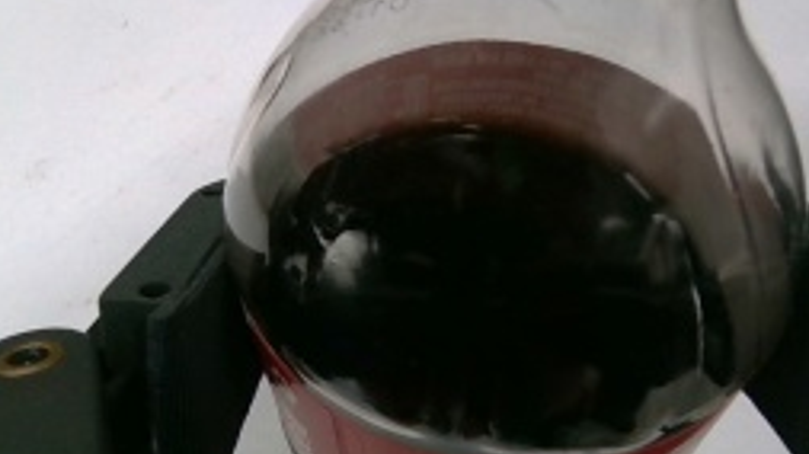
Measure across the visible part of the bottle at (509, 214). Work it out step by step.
Real span ≈ 6.7 cm
Edges: (228, 214), (804, 214)
Apparent span = 804 - 228 = 576 px
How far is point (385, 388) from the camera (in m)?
0.071
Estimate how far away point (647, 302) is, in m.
0.068
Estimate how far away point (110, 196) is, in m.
0.248
